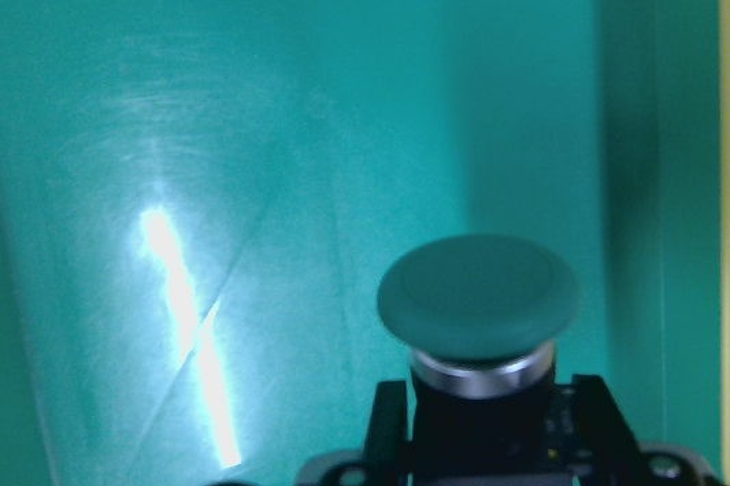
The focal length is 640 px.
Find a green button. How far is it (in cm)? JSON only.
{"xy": [480, 296], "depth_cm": 12.9}
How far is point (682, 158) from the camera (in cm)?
19.7
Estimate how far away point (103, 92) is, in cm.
19.6
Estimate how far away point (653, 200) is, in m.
0.21
